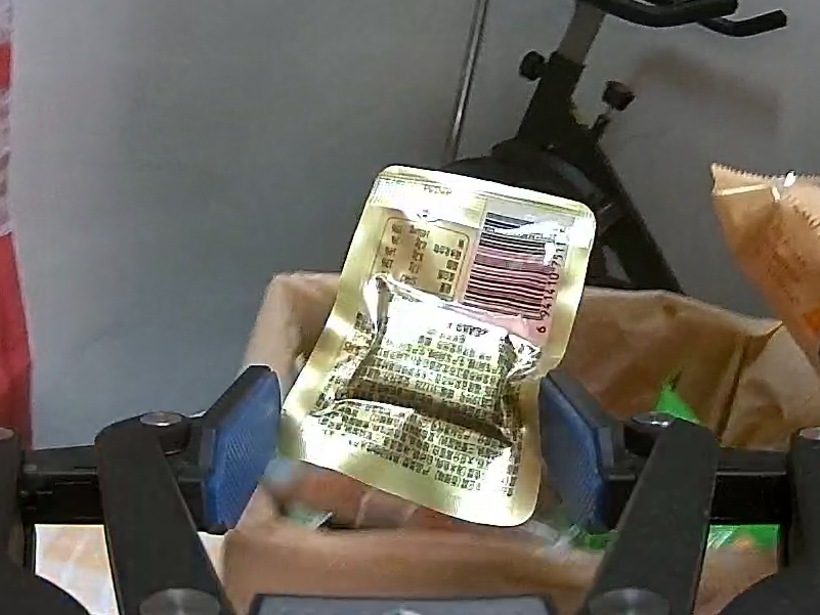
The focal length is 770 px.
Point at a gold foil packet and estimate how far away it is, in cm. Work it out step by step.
Position in the image: (458, 296)
Endpoints: (401, 496), (470, 179)
Size in the image = √((470 - 401)² + (496 - 179)²) = 324 px
Actual size ≈ 6.8 cm
Depth = focal length × actual size / size in the image = 770 × 6.8 / 324 = 16.2 cm
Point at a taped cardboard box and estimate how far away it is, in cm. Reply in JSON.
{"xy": [741, 375], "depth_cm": 41.2}
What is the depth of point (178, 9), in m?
1.110
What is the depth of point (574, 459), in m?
0.118
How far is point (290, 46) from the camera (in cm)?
130.7
